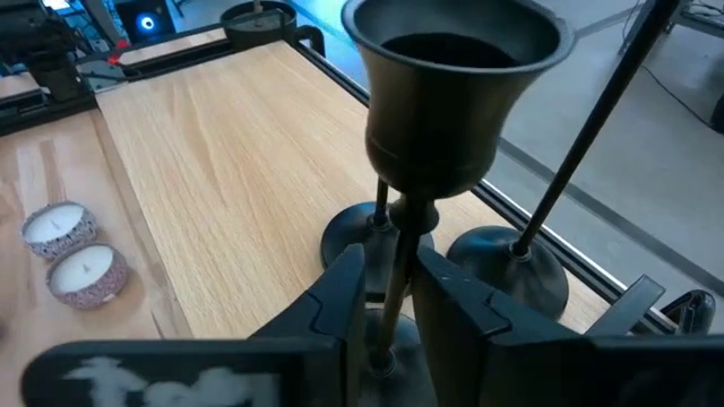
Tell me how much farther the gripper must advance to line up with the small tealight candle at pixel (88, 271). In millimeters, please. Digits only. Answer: 200
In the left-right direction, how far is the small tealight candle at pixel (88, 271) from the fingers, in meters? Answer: left 0.264
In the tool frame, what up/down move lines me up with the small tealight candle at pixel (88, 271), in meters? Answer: down 0.125
